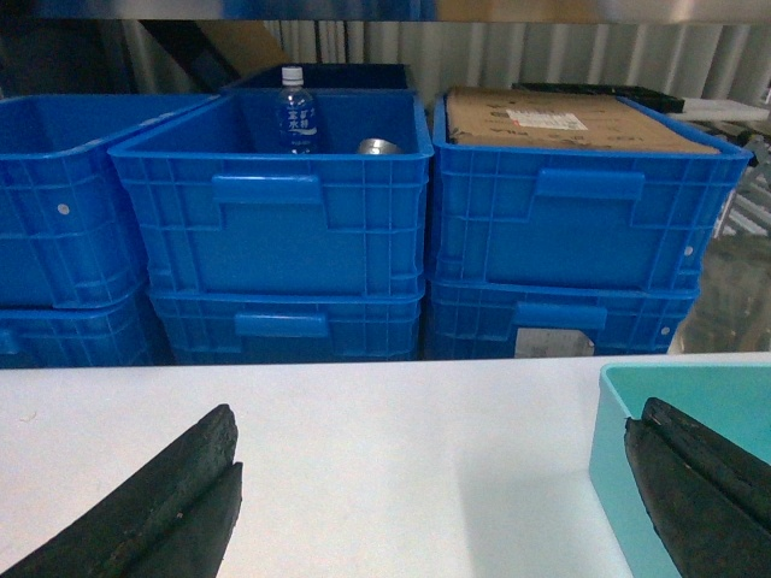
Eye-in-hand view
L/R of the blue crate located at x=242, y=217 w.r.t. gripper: Left.
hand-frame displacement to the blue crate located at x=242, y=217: 163 mm to the left, then 107 mm down, then 395 mm forward.
